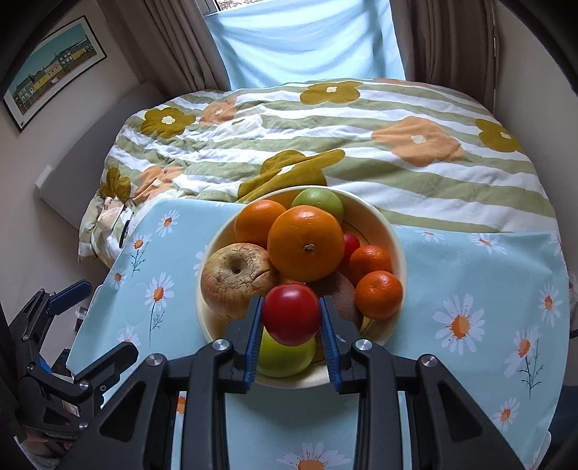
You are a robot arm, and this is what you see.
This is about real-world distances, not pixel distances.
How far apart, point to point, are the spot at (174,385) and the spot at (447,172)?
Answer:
25.1 inches
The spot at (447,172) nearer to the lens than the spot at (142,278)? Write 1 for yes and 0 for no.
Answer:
0
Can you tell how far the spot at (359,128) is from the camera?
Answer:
24.1 inches
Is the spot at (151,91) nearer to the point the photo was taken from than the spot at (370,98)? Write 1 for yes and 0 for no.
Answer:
0
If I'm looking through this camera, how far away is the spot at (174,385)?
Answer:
2.6 inches
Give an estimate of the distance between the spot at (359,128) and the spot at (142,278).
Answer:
27.8 inches
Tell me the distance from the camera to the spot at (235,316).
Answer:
6.4 inches
